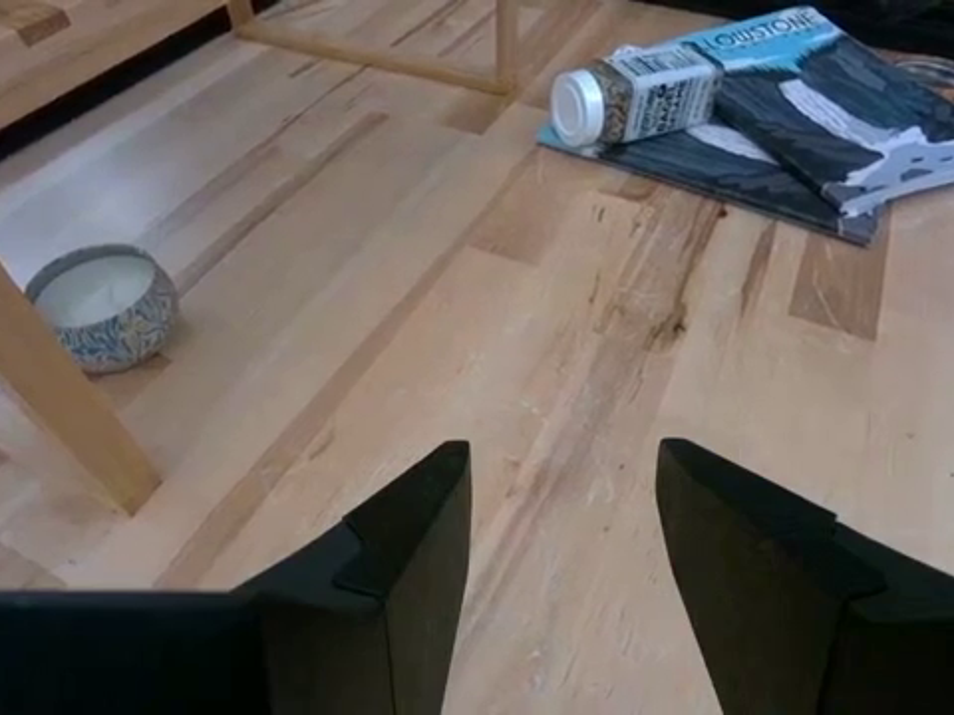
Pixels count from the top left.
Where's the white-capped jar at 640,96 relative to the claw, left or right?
My answer: right.

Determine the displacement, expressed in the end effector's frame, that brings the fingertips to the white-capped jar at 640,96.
It's 0.081 metres to the right, 0.077 metres up and 0.330 metres forward in the gripper's frame.

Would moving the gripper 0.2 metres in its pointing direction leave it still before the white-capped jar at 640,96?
Yes

